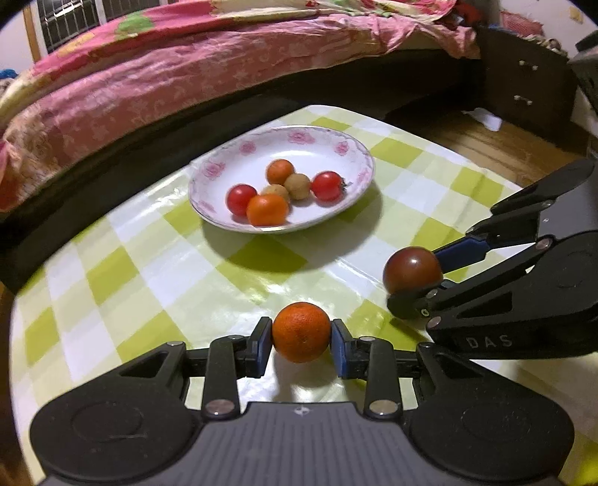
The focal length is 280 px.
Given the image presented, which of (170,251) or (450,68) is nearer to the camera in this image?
(170,251)

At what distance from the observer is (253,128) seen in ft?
1.251

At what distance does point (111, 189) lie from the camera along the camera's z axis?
0.912ft

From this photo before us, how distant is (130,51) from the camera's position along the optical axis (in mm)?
239

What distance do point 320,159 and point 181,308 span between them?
0.693 feet

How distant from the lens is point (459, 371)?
0.242ft

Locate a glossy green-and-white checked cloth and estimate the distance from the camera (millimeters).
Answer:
[157, 276], 220 millimeters

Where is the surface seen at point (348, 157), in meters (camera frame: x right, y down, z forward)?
(0.052, -0.106, 0.275)

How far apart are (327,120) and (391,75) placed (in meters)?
0.350

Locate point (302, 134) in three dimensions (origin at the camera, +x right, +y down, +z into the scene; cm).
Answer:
(0.4, -14.7, 30.6)

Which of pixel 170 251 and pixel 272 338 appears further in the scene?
pixel 170 251

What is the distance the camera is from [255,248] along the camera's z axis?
0.233 metres

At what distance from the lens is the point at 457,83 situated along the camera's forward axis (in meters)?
0.827

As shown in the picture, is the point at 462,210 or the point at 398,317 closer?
the point at 398,317

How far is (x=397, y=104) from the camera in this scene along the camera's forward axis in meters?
0.609

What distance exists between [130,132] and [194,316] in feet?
0.831

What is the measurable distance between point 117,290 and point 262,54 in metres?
0.376

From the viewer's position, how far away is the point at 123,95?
9.57 inches
